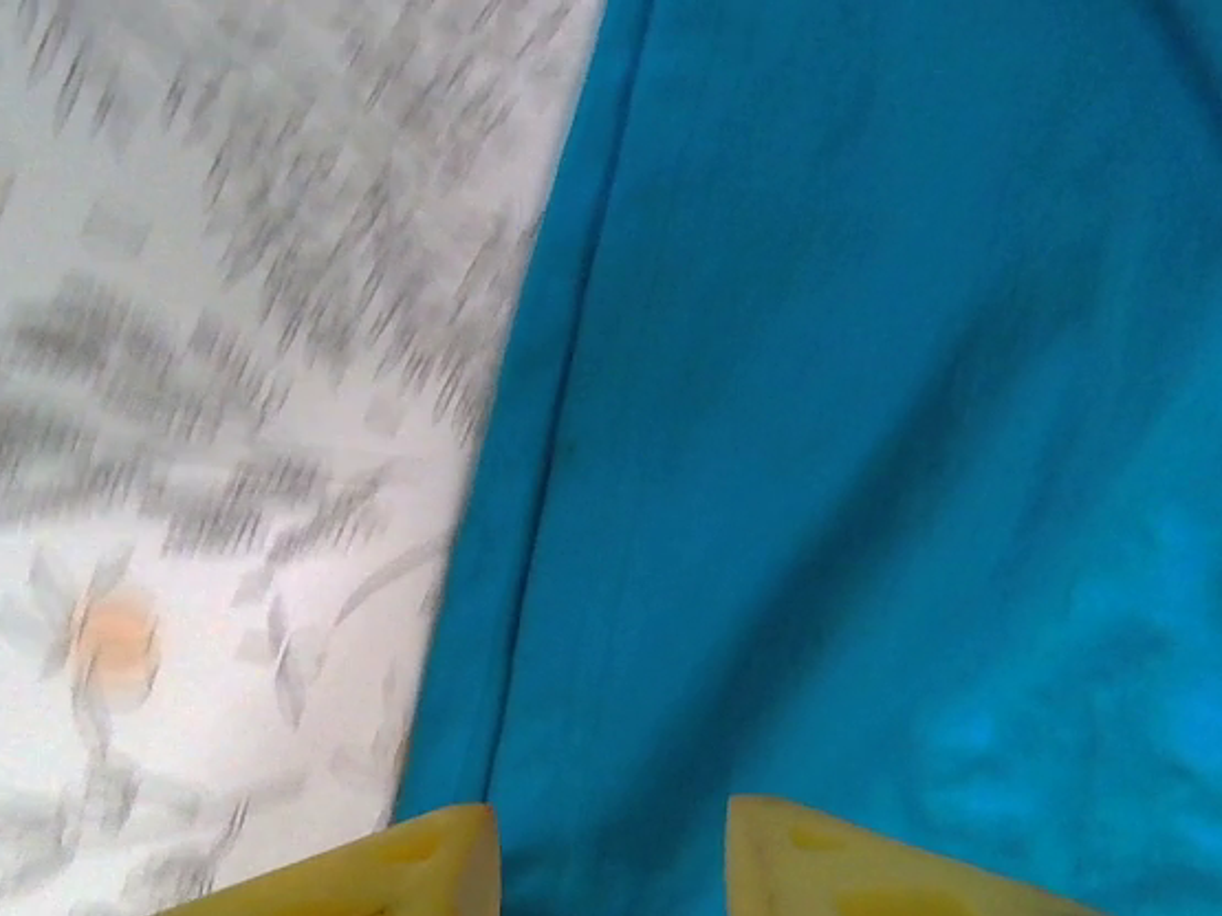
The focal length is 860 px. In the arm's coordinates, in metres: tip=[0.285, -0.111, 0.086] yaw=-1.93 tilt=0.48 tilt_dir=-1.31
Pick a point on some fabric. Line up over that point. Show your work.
Fabric: pixel (881, 511)
Spot straight below the gripper: (461, 652)
Offset right in the image ≈ 0.091 m
Offset up in the image ≈ 0.019 m
Image right, in the arm's axes = (cos(yaw), sin(yaw)) = (cos(-1.93), sin(-1.93)) = (-0.352, -0.936)
Image up, in the arm's axes = (-sin(yaw), cos(yaw)) = (0.936, -0.352)
Move = offset right × image right + offset up × image up = 0.091 × (-0.352, -0.936) + 0.019 × (0.936, -0.352) = (-0.014, -0.092) m
Goal = tip + move = (0.285, -0.111) + (-0.014, -0.092) = (0.271, -0.203) m
Length of the move = √((-0.014)² + (-0.092)²) = 0.093 m
Already lined up (within 0.02 m)? 0.093 ≥ 0.02, so no
